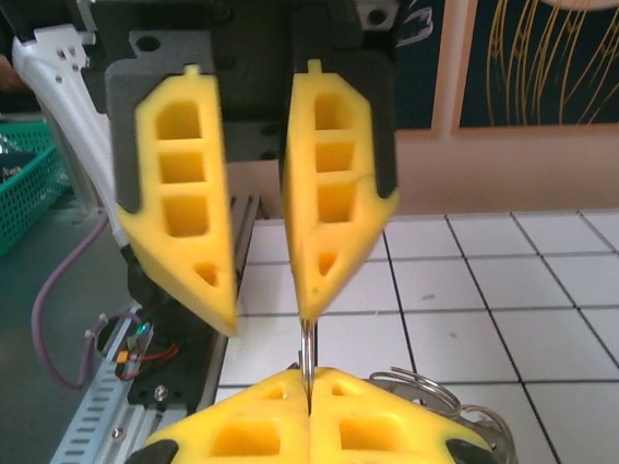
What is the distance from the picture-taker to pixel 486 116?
2.185 ft

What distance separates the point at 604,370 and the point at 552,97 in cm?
41.1

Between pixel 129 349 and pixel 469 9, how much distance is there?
609 millimetres

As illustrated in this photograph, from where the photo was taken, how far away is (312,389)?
3.12 inches

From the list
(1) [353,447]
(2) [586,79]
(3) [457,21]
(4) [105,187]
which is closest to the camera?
(1) [353,447]

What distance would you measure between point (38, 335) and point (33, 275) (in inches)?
12.02

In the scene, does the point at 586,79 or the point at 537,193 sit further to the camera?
the point at 537,193

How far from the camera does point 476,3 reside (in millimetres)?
583

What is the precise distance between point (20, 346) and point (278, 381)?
527 mm

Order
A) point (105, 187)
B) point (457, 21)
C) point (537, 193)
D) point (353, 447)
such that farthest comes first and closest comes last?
1. point (537, 193)
2. point (457, 21)
3. point (105, 187)
4. point (353, 447)

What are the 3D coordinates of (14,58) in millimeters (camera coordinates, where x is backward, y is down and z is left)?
(-361, -149, 253)

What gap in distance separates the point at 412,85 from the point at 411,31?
0.248 feet

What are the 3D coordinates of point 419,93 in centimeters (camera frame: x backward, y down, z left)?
(-65.0, -20.8, -16.5)

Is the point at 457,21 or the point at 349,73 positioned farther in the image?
the point at 457,21

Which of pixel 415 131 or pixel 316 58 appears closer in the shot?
pixel 316 58

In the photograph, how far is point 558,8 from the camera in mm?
585

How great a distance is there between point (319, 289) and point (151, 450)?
0.053 metres

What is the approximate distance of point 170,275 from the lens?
101 mm

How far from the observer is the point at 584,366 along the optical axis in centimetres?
43.2

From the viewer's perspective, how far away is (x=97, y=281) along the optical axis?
0.577 meters

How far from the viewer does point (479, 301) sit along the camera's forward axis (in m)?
0.514

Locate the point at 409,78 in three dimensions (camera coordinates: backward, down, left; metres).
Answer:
(-0.638, -0.227, -0.148)

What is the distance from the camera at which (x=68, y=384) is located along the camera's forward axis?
365 millimetres
